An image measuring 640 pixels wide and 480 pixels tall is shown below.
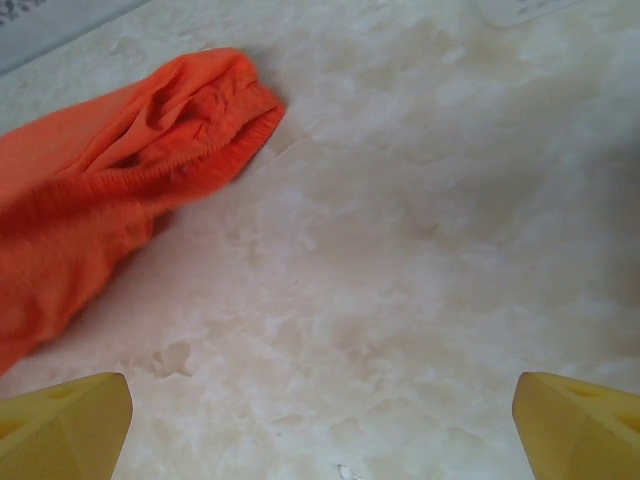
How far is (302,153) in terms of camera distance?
31.0 cm

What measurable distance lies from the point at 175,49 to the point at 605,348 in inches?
18.28

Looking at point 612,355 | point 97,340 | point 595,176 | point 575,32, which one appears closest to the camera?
point 612,355

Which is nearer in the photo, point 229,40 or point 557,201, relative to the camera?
point 557,201

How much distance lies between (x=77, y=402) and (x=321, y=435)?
193 millimetres

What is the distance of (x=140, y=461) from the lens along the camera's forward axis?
0.961 ft

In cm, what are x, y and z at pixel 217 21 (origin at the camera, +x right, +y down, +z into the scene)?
(-10.8, -23.3, 40.8)

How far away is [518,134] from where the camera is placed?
24.1 cm

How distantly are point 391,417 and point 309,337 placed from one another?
0.071 m

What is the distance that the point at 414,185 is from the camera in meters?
0.261

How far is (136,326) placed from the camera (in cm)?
33.4

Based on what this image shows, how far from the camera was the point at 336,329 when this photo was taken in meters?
0.256

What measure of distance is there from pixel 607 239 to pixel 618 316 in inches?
1.58

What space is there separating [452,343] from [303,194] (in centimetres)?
14.9

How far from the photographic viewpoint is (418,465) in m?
0.213

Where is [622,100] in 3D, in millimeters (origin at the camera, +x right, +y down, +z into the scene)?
(171, -81, 220)

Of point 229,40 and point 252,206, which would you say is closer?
point 252,206

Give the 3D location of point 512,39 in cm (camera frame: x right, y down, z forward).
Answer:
(12.8, -13.7, 26.0)

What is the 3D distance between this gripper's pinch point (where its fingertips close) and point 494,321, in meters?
0.157

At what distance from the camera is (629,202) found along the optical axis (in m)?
0.205

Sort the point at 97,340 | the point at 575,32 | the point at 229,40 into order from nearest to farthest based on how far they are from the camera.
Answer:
the point at 575,32 → the point at 97,340 → the point at 229,40

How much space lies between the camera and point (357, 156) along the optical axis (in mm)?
286

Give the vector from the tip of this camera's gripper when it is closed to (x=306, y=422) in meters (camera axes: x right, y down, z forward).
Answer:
(-0.009, 0.077, 0.153)

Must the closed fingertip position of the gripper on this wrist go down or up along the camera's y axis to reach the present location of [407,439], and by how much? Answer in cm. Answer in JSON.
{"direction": "down", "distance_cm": 7.4}

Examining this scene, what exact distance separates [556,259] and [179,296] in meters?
0.270

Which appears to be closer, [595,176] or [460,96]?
[595,176]

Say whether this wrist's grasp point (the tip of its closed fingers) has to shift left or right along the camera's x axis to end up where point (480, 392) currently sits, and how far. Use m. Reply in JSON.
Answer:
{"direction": "right", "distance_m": 0.086}
